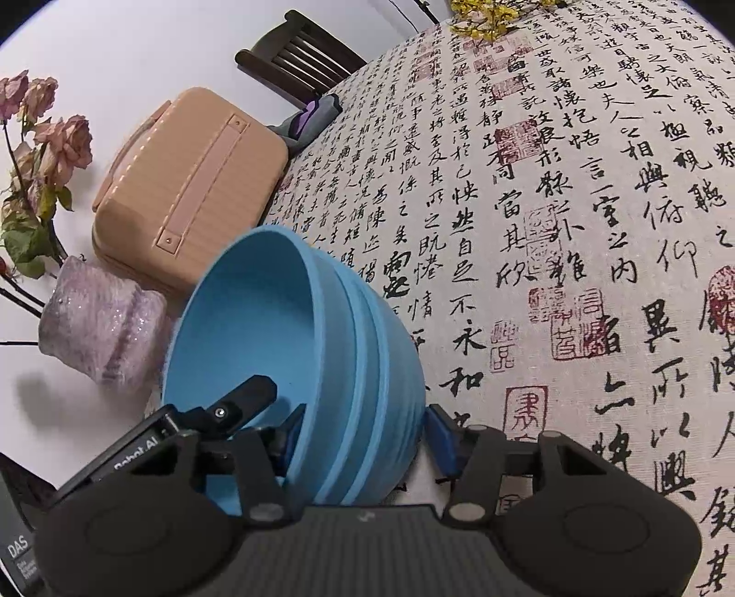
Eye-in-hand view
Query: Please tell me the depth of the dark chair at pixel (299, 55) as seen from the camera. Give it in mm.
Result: Maybe 740 mm.
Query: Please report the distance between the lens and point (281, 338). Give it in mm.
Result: I'd say 192 mm.
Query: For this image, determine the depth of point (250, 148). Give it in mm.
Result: About 467 mm from the camera.
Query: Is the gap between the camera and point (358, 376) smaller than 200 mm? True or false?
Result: true
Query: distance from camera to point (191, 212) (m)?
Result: It's roughly 0.403 m from the lens.
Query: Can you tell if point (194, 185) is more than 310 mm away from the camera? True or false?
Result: true
